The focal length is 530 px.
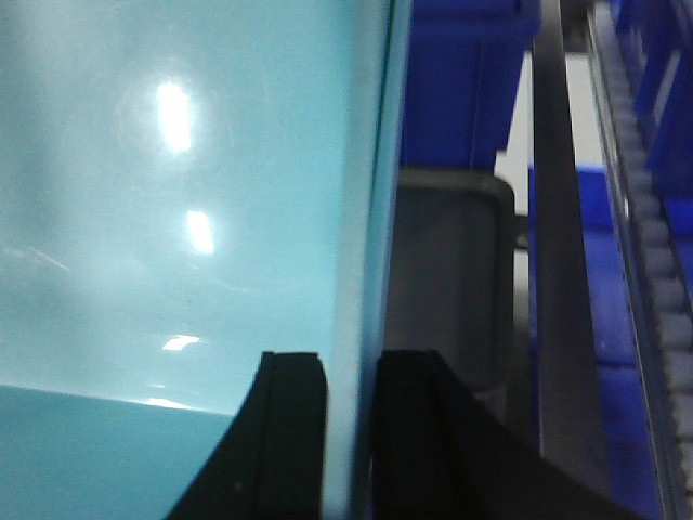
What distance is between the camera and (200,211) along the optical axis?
208mm

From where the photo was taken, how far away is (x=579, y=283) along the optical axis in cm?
43.8

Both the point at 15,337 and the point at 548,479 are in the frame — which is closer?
the point at 548,479

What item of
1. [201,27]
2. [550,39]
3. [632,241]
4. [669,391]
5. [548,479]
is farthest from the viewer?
[550,39]

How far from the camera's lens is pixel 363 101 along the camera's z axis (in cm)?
11.2

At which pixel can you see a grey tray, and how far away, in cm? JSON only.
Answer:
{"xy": [449, 282], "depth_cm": 47.7}

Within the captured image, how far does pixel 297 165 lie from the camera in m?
0.20

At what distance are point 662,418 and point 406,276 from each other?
0.22 m

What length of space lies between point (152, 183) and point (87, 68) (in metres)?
0.05

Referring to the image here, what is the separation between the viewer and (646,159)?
55.4cm

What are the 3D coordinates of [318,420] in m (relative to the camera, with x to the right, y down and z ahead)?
(-0.004, 0.029, 0.089)

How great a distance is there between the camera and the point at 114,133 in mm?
206

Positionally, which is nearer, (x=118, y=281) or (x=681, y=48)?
(x=118, y=281)

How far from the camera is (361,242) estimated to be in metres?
0.11

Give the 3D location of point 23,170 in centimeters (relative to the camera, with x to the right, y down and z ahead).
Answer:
(-13.0, -2.9, 21.7)

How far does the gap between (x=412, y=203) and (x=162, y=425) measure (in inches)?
14.05

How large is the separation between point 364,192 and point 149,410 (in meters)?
0.17

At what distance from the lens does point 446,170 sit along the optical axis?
55.0cm
